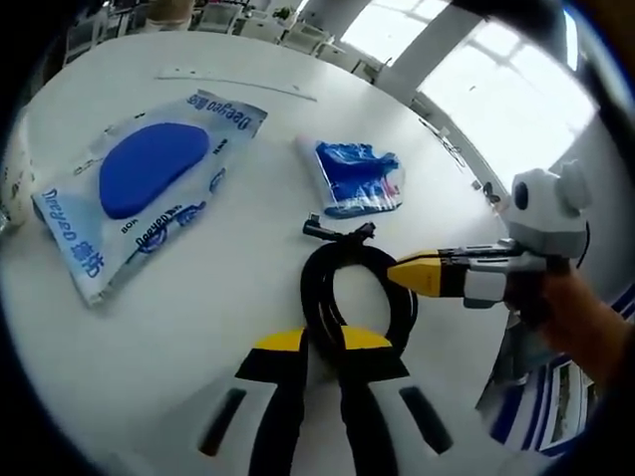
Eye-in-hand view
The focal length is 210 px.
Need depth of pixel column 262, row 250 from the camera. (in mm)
140 mm
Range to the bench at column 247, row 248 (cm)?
13.5 cm
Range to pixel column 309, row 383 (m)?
0.107 m
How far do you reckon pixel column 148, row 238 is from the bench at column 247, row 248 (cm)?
6.8 cm
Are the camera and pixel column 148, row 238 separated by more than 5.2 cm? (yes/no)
Yes
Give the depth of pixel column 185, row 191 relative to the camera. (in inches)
4.9 in
